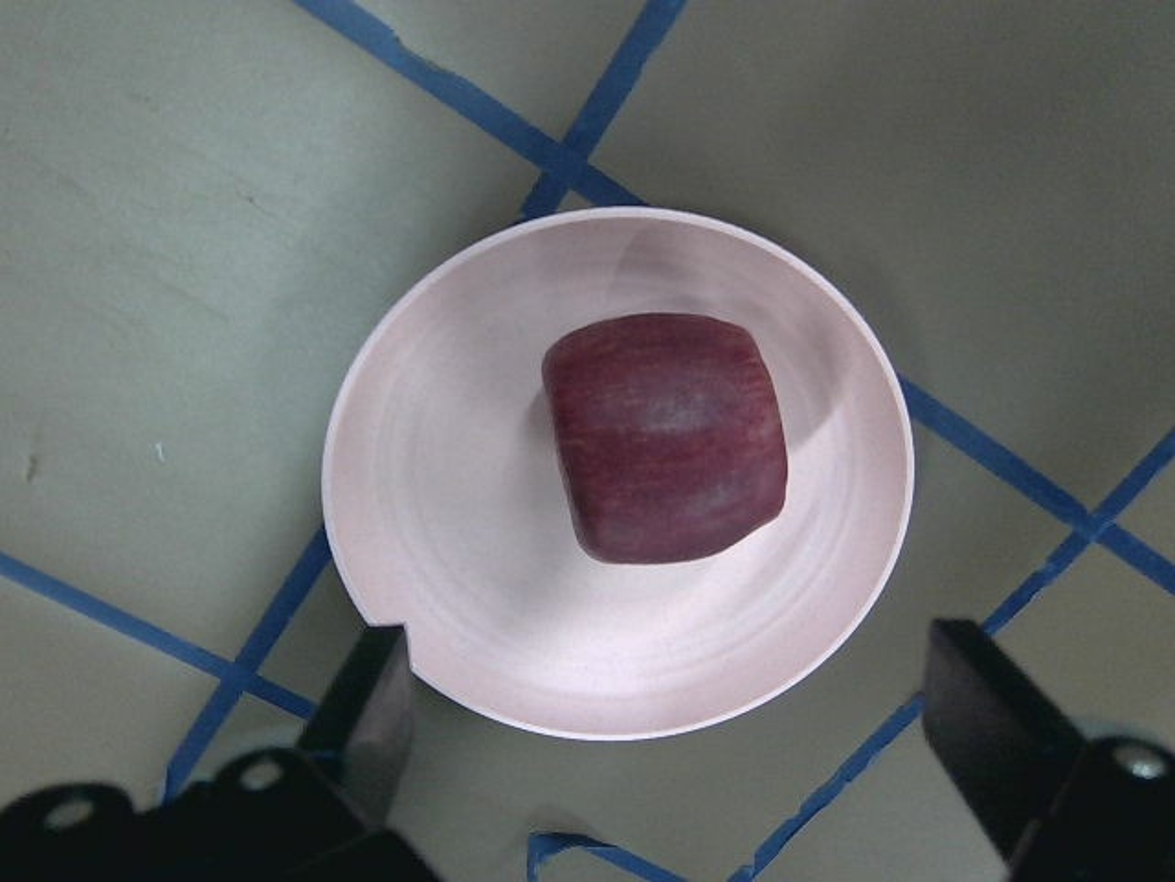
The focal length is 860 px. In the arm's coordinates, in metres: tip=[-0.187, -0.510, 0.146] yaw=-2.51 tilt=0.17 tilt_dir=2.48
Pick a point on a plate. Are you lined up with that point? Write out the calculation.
Plate: at (557, 642)
Spot straight below the gripper: (636, 474)
Gap right in the image: about -0.028 m
Gap up in the image: about -0.099 m
Image right, in the arm's axes = (cos(yaw), sin(yaw)) = (cos(-2.51), sin(-2.51)) = (-0.807, -0.590)
Image up, in the arm's axes = (-sin(yaw), cos(yaw)) = (0.590, -0.807)
Move = gap right * image right + gap up * image up = -0.028 * (-0.807, -0.590) + (-0.099) * (0.590, -0.807) = (-0.036, 0.096) m
Goal = tip + move = (-0.187, -0.510) + (-0.036, 0.096) = (-0.223, -0.414) m
Distance to move = sqrt((-0.036)^2 + 0.096^2) = 0.103 m
Lined up (within 0.02 m)? 0.103 >= 0.02, so no
